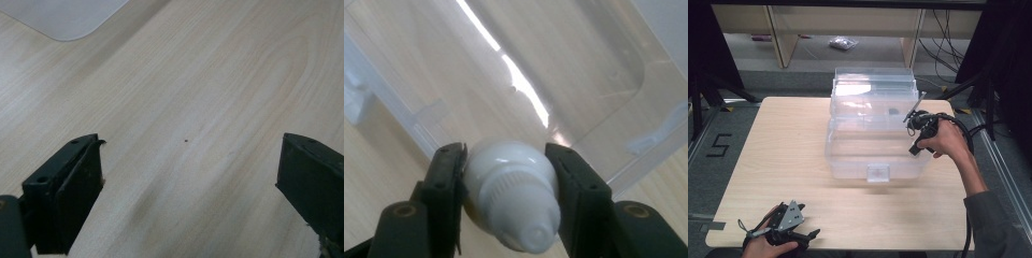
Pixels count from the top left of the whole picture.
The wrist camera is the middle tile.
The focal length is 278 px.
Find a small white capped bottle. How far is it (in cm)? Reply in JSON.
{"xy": [514, 192], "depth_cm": 7.3}
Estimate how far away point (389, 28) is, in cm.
23.2
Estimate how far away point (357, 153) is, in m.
0.240
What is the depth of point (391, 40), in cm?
23.3
